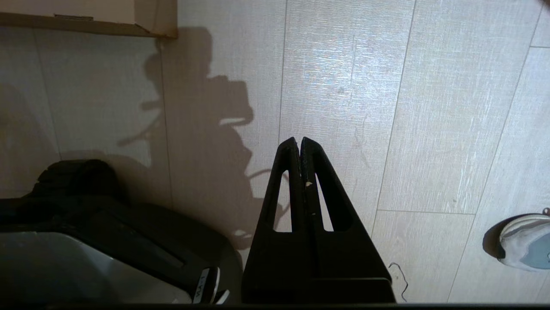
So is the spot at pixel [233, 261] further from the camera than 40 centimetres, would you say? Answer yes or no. Yes.
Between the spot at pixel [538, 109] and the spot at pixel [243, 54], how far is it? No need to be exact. About 50 centimetres.
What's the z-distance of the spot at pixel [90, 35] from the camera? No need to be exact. About 43 centimetres.
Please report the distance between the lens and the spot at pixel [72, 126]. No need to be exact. About 48 centimetres.
